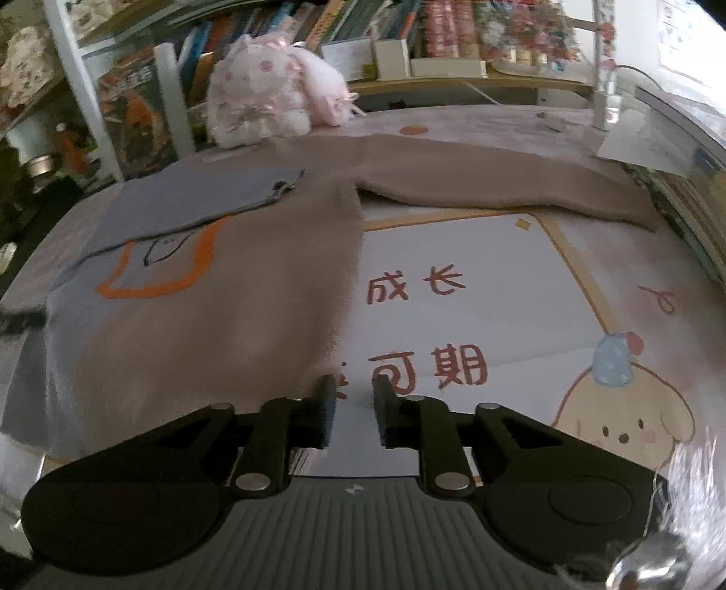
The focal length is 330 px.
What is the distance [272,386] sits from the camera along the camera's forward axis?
153 mm

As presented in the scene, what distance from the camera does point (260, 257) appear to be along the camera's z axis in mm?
243

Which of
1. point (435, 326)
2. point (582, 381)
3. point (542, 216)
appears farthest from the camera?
point (542, 216)

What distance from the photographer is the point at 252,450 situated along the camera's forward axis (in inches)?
2.59

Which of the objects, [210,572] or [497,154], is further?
[497,154]

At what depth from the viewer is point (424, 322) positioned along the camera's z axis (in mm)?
193

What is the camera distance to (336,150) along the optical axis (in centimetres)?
35.8

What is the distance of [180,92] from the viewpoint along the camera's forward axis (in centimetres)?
45.4

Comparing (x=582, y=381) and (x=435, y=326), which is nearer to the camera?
(x=582, y=381)

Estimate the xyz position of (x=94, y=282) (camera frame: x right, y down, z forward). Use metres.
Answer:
(-0.265, -0.021, 0.276)

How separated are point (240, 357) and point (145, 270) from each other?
0.18 metres

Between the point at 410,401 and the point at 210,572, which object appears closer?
the point at 210,572

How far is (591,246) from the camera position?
0.21m

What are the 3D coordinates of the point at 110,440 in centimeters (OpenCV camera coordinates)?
(-13.0, 7.5, 13.8)

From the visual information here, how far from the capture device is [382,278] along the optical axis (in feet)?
0.73

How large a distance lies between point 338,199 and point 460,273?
0.12 metres

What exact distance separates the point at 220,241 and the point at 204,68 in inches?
17.68

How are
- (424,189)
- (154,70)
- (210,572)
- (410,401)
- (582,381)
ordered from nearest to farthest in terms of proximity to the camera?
(210,572) < (410,401) < (582,381) < (424,189) < (154,70)

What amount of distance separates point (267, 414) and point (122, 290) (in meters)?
0.26

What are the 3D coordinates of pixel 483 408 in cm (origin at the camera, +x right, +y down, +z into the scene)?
(3.6, 2.9, 8.4)

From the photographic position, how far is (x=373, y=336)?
0.631 ft

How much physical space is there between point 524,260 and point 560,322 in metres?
0.06

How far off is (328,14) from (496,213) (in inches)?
18.59
